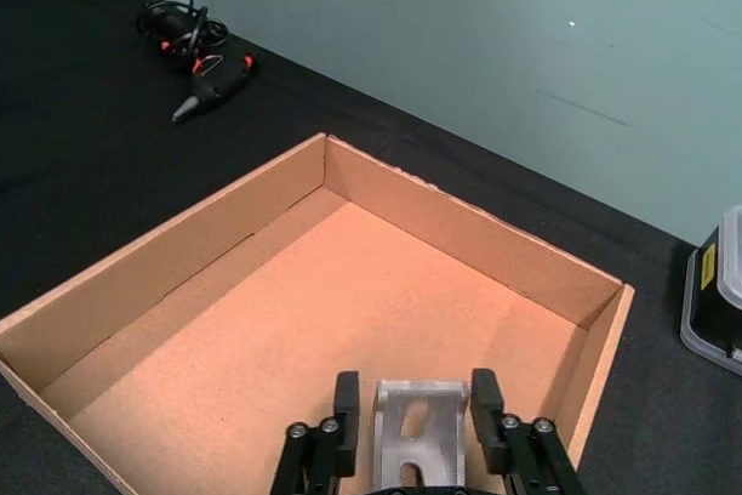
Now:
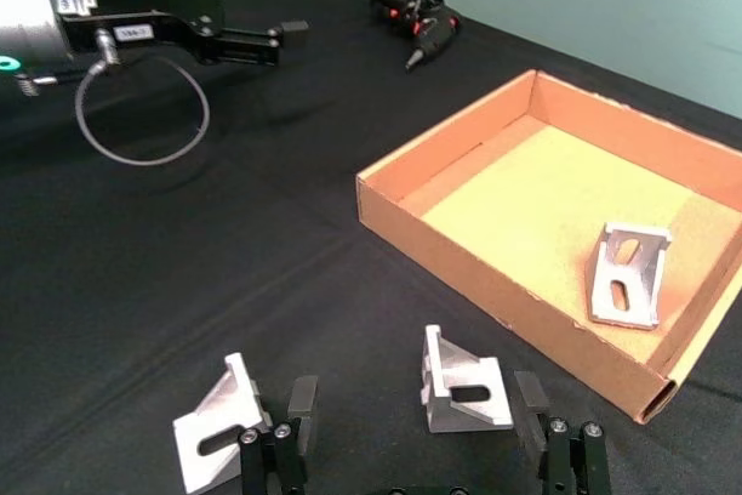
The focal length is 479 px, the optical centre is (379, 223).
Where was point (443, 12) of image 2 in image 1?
[232, 48]
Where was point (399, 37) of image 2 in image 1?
[181, 74]
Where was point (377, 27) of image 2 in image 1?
[153, 60]
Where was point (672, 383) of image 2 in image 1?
out of view
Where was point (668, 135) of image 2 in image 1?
[484, 225]
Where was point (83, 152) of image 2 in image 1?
out of view
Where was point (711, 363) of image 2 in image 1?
out of view
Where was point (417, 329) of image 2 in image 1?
out of view
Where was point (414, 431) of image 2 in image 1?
out of view
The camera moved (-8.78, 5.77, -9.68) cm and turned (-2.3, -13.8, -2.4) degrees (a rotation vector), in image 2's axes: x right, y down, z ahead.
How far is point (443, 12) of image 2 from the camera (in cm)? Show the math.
Match in image 1: (232, 48)
Lens distortion: small
Without the rotation = (232, 48) rotated by (2.3, 13.8, 2.4) degrees = (358, 30)
Disparity in x = 358 − 443 = -85 px
Pixels from centre = 358 − 379 = -21 px
Depth = (focal length × move right − pixels from centre × move ahead) ÷ disparity = (479 × (-8.78) − (-21) × (-9.68)) ÷ (-85) = (-4205.62 − 203.28) ÷ (-85) = -4408.9 ÷ (-85) = 51.9 cm
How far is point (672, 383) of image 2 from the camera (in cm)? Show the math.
Match in image 1: out of view, so can't triangulate
Depth ≈ 20.5 cm
